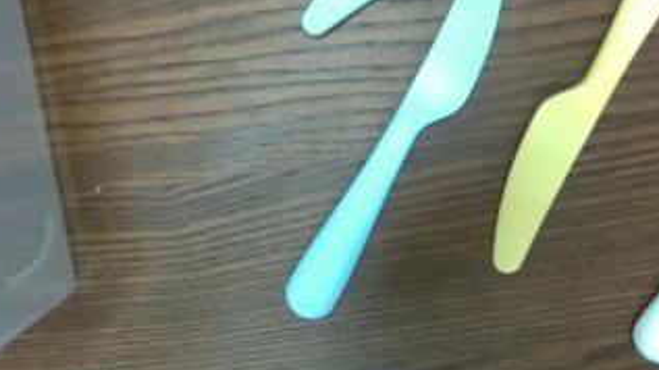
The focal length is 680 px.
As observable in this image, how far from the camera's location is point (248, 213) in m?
0.291

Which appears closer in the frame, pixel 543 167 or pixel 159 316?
pixel 543 167

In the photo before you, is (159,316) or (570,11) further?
(159,316)

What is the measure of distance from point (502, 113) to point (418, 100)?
0.035m

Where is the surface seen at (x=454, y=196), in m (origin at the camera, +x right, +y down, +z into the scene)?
(0.051, 0.005, 0.283)

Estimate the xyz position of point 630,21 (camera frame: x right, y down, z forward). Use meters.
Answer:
(0.117, -0.064, 0.266)

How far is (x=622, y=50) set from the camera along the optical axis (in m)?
0.267

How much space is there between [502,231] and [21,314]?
19.2cm

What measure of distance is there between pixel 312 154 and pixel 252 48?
2.03 inches

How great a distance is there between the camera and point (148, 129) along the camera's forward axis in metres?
0.290

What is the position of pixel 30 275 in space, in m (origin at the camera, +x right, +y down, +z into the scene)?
(-0.118, 0.036, 0.260)

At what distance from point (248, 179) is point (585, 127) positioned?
13.8 cm

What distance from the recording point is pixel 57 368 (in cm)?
30.5

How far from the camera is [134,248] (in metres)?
0.296

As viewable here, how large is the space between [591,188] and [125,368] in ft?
0.707

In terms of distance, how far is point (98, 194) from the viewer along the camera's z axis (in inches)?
11.61

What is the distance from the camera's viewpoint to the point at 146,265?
0.296 meters

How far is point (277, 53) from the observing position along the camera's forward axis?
28.3 cm

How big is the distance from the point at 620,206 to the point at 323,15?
0.470 ft

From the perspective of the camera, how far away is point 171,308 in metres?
0.298
